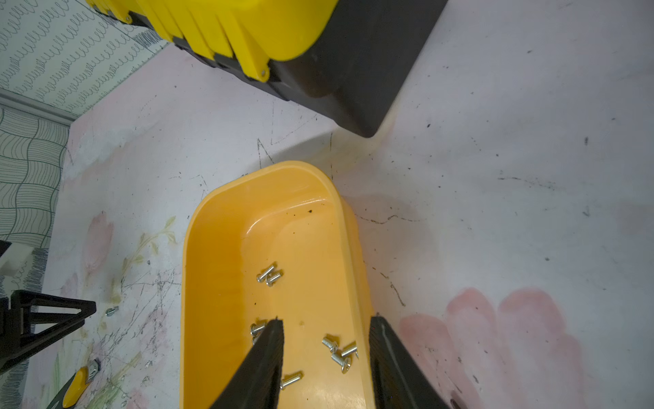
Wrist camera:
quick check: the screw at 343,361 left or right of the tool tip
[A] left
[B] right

B

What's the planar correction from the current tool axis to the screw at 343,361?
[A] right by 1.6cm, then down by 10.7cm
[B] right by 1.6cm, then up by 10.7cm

A

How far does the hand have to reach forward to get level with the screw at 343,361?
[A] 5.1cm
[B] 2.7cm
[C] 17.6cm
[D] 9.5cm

A

